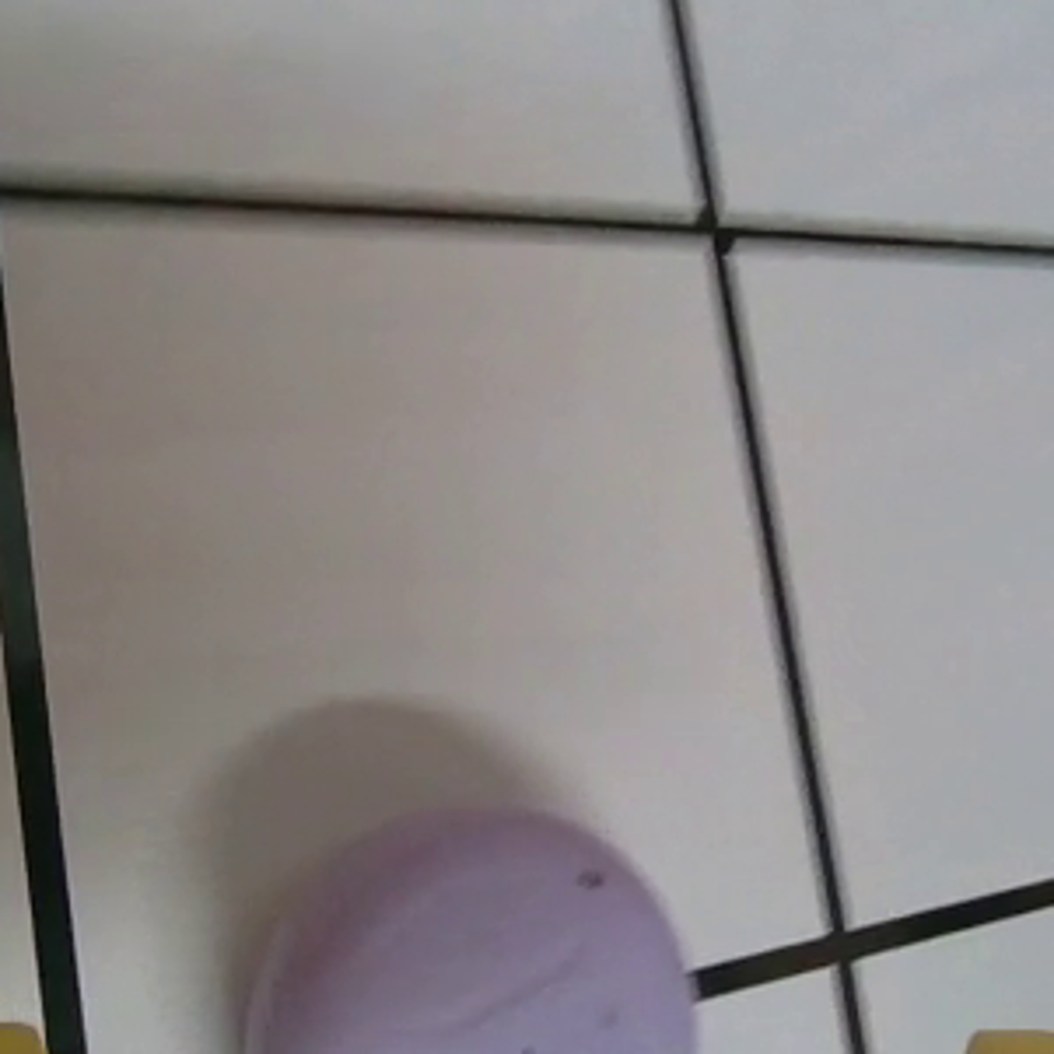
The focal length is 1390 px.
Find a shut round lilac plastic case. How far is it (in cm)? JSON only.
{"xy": [474, 1045], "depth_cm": 13.7}
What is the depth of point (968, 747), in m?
0.20
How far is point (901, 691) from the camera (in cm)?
19.7
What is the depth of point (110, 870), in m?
0.14
